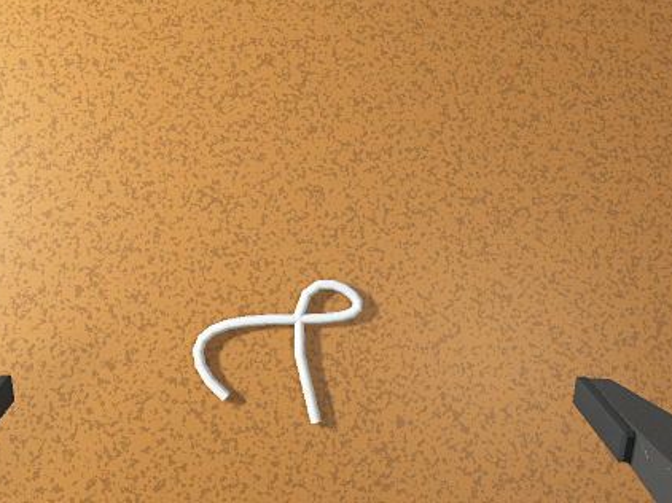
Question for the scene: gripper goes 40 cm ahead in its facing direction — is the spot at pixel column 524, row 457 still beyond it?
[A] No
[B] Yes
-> [A]
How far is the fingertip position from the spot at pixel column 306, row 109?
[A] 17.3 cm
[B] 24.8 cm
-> [B]
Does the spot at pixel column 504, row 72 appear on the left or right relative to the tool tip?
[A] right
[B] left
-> [A]
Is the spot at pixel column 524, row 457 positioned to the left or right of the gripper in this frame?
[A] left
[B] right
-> [B]
